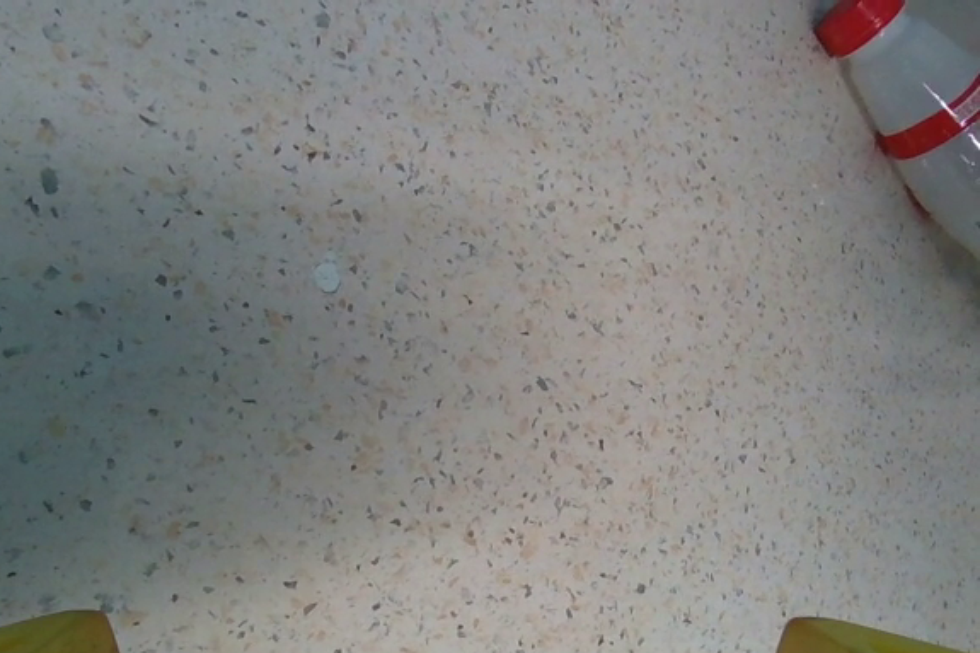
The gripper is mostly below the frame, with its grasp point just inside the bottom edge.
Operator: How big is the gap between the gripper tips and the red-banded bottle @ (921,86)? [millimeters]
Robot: Approximately 362 mm.
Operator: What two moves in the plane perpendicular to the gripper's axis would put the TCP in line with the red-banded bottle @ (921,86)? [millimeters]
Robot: 221 mm to the right, 67 mm up.
